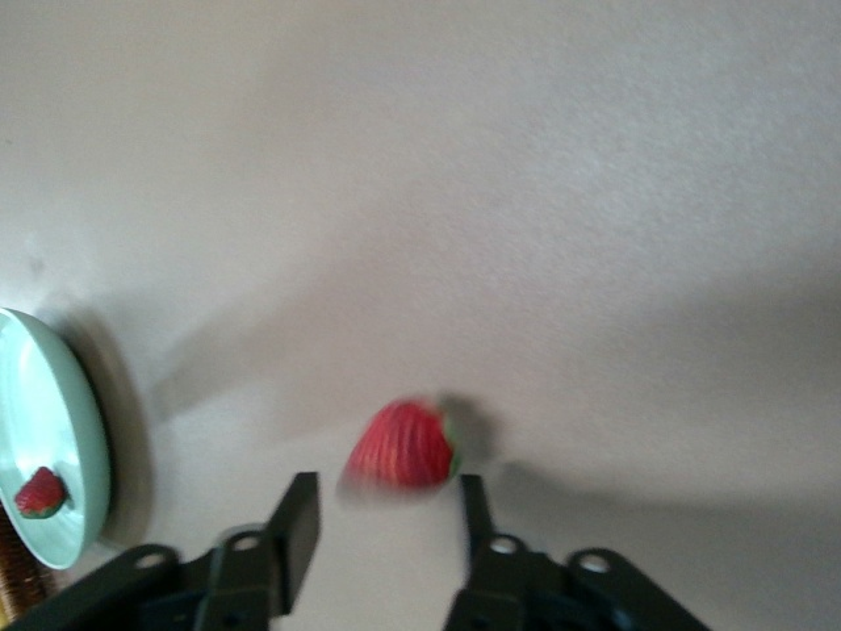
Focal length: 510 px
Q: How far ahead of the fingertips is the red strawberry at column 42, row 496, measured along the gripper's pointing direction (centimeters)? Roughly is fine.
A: 23 cm
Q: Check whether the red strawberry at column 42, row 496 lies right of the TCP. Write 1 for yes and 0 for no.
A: 0
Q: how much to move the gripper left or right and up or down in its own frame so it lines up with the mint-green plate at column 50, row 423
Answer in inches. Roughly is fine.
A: left: 12 in and down: 2 in
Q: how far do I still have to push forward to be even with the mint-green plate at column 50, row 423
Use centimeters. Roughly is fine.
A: 25 cm
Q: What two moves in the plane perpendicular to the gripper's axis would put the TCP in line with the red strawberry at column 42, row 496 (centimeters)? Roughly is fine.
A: left: 29 cm and down: 11 cm
